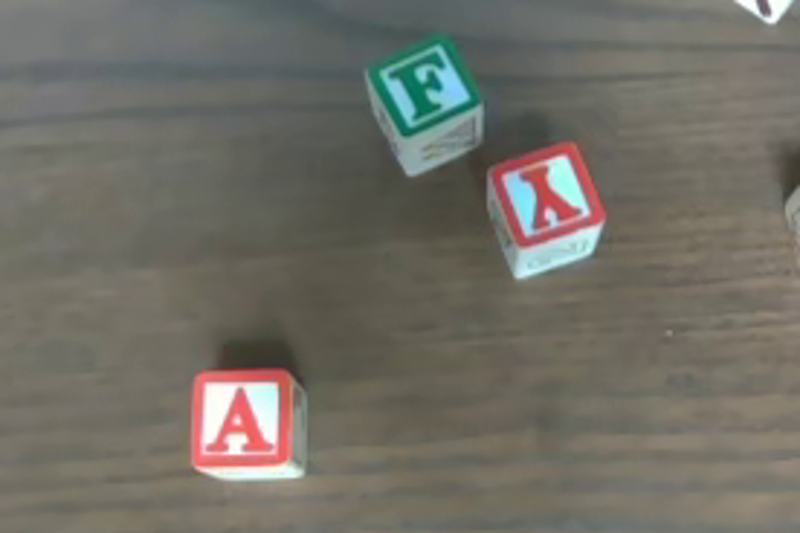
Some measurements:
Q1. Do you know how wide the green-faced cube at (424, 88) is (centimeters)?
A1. 3.4 cm

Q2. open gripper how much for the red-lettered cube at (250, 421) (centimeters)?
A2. 3.4 cm

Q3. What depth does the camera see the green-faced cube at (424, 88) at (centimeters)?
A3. 30.8 cm

